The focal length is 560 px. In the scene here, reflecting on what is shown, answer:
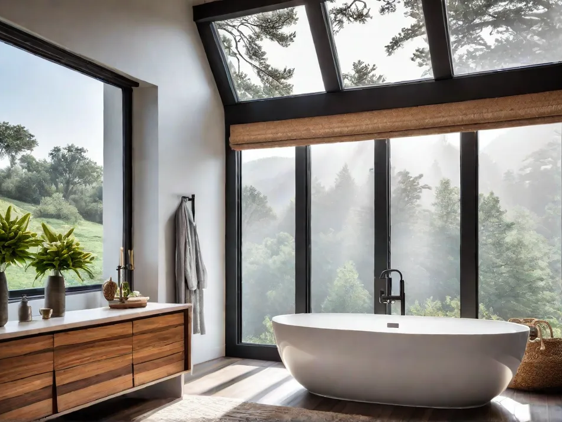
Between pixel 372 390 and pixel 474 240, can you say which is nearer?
pixel 372 390

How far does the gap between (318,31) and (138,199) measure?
6.46ft

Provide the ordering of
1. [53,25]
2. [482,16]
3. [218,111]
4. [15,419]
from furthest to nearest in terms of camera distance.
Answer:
1. [218,111]
2. [482,16]
3. [53,25]
4. [15,419]

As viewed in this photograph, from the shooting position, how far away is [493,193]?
14.2 ft

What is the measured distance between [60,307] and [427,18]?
3233 millimetres

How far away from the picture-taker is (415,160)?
458cm

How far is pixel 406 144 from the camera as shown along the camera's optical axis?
4.61m

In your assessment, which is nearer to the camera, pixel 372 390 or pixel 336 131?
pixel 372 390

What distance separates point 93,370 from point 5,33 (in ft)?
6.43

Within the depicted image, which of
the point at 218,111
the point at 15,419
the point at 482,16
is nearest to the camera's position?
the point at 15,419

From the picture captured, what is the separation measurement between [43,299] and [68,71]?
149cm

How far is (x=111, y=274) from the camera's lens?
4.03m

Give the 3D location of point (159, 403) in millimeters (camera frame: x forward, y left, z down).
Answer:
(3565, 778, 1226)

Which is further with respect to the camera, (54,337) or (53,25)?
(53,25)

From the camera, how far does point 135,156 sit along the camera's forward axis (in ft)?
14.2

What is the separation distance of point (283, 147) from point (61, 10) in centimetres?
218

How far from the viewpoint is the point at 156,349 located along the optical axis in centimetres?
354

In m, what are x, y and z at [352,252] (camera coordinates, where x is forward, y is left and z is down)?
(4.73, -0.60, 0.35)

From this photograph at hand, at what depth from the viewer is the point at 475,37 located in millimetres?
4253

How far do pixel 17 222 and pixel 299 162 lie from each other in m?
2.62

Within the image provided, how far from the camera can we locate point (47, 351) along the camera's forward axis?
277cm

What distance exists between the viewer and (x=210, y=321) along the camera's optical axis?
4895mm

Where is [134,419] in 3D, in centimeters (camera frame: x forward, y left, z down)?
(321, 84, 120)
